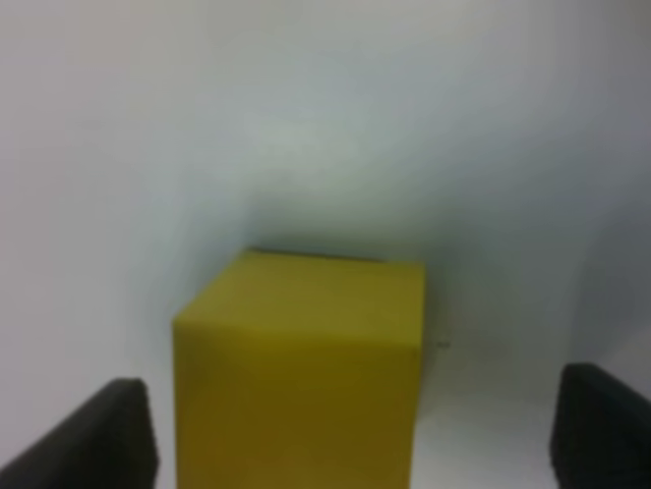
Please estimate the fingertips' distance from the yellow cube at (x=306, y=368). About 2.8 cm.
